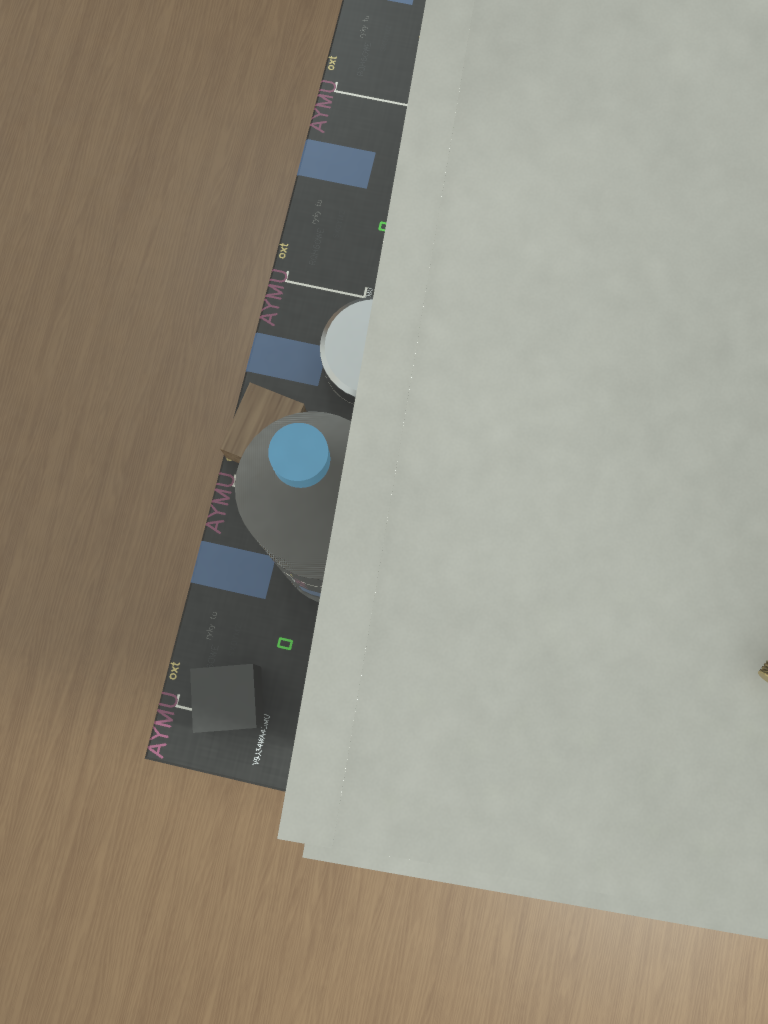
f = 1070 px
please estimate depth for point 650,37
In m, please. 0.315
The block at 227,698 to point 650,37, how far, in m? 0.566
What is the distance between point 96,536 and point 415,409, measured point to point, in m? 1.345
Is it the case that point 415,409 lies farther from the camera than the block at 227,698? no
